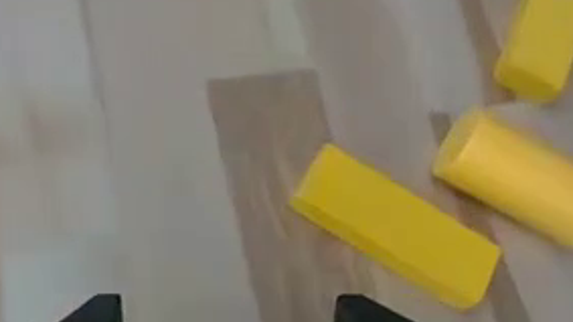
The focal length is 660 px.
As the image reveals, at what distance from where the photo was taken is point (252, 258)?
0.239 metres

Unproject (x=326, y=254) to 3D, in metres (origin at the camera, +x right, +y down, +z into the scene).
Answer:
(0.014, 0.035, 0.249)

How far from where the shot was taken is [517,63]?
29.1 cm

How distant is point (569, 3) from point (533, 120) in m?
0.054

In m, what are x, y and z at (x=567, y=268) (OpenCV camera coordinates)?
(0.109, 0.043, 0.278)

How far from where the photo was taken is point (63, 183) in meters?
0.228

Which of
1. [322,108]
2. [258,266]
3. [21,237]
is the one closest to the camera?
[21,237]

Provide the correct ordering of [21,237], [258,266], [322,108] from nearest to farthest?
[21,237] < [258,266] < [322,108]

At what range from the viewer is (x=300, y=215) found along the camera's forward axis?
251 mm

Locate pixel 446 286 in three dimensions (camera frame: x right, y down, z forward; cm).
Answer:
(5.6, 4.5, 24.4)

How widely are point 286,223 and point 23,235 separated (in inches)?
3.79

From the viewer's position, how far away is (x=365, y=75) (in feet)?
0.930

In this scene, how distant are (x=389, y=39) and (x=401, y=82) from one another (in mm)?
20

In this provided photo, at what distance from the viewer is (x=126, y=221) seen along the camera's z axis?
0.230 m

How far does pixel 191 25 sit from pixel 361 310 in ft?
0.626

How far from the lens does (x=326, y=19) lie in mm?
288

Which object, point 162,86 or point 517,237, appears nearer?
point 162,86

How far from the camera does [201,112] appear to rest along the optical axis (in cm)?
25.5

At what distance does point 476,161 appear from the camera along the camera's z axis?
253 millimetres

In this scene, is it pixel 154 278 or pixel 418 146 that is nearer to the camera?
pixel 154 278

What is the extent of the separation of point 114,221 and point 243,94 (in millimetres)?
74

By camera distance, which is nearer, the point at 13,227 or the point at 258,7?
the point at 13,227

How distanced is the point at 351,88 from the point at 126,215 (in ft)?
0.353
